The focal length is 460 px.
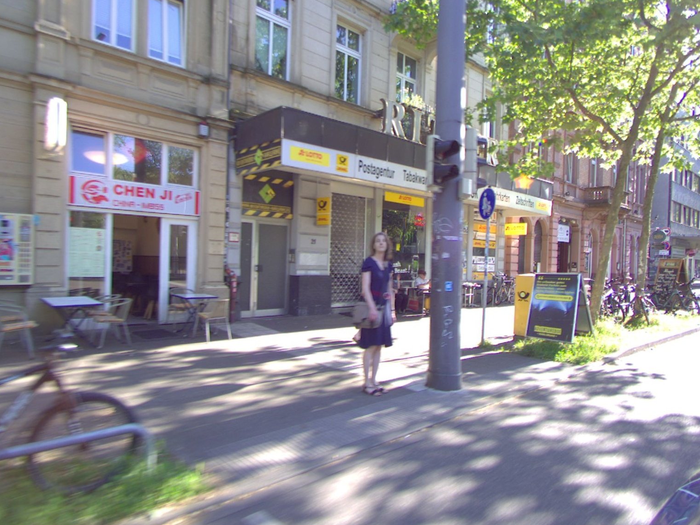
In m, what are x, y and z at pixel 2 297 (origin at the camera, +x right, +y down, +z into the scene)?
(-5.59, 0.54, 7.08)

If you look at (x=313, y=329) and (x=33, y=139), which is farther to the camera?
(x=313, y=329)

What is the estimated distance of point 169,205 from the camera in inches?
352

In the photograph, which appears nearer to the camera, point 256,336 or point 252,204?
point 256,336

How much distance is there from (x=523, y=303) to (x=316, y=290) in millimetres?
4728

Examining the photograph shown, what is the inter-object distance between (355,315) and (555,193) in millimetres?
17604

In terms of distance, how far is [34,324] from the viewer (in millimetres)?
6208

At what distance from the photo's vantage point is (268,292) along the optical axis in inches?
432

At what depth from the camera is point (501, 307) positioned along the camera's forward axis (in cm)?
1522

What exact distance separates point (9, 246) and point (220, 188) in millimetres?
3876

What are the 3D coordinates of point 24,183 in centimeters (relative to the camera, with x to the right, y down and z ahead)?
(-540, -126, 730)

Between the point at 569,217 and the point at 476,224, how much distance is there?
8.55 metres

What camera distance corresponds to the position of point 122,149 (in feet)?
28.0

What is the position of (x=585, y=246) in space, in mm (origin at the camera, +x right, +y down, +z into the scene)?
(11513, -766, 23132)

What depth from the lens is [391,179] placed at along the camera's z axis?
1071 centimetres

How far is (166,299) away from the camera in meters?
9.09

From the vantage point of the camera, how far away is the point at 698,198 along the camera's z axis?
38.0 m

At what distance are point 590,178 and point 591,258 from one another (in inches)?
157

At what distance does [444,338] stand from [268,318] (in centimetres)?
396

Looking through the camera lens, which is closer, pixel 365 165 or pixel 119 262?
pixel 365 165

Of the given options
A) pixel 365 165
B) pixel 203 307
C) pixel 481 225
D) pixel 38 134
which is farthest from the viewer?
pixel 481 225

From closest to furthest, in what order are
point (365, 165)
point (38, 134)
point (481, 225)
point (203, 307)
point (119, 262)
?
point (38, 134) → point (203, 307) → point (365, 165) → point (119, 262) → point (481, 225)

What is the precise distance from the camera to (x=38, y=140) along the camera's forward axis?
23.8 feet
